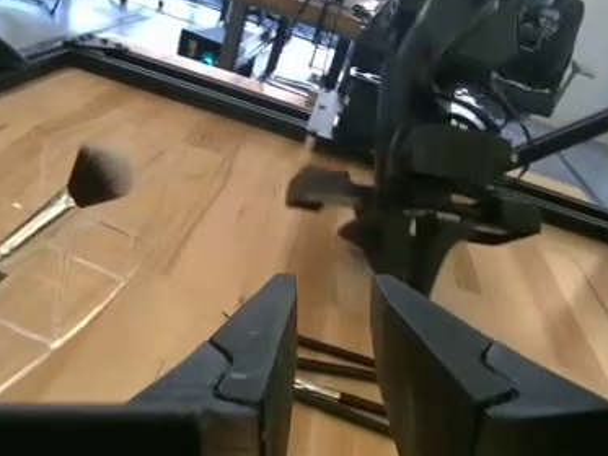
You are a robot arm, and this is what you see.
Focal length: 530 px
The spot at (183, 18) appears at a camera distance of 359 cm.
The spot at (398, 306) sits 9 cm from the camera.
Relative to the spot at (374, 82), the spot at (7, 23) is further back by 256 cm.
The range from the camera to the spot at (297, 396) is 30 cm.
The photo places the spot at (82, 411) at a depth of 4 cm.
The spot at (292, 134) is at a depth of 63 cm.
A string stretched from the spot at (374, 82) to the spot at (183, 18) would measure 339 cm.
